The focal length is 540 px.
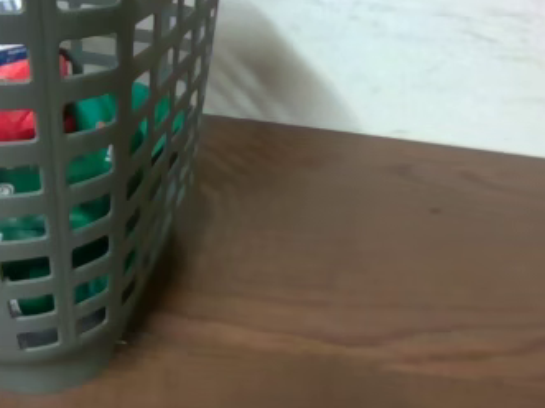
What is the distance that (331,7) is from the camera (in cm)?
55.3

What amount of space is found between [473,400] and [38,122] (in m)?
0.27

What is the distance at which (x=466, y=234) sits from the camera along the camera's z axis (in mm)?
456

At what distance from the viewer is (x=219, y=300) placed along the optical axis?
0.36 meters

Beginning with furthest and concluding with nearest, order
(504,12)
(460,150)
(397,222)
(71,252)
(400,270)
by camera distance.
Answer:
(460,150)
(504,12)
(397,222)
(400,270)
(71,252)

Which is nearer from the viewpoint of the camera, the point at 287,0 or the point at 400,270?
the point at 400,270

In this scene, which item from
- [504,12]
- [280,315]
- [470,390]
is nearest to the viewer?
[470,390]

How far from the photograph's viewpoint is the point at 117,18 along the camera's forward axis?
0.19 meters

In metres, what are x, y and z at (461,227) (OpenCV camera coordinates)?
(0.167, 0.021, 0.465)

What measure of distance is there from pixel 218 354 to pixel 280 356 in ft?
0.12

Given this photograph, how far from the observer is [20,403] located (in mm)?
278

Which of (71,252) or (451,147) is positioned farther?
(451,147)

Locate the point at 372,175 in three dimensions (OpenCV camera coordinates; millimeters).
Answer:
(101, -29, 534)

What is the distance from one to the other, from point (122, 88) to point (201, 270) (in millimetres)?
198

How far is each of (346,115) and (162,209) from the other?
1.104 feet

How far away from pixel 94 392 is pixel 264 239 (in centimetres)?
17.8

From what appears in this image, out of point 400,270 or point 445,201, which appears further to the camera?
point 445,201

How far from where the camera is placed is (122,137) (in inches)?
8.76

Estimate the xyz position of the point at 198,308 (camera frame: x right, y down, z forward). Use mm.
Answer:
(-48, 68, 350)

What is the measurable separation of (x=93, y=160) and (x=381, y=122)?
44.3cm

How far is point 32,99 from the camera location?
0.18 metres

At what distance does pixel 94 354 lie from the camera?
0.945 ft

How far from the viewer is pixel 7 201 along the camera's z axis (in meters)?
0.20
